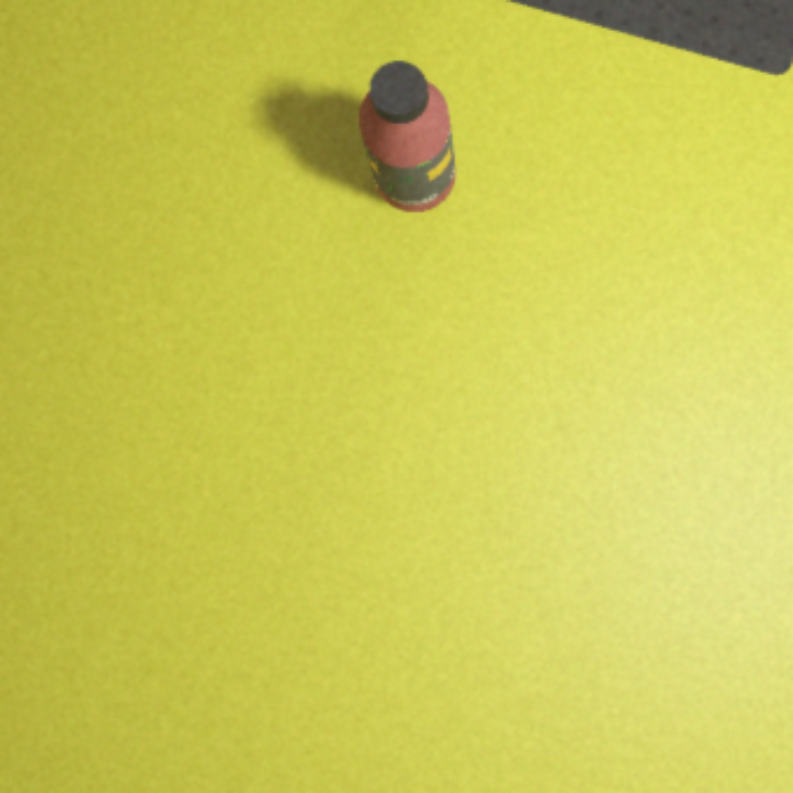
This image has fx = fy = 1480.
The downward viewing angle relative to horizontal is 77°.
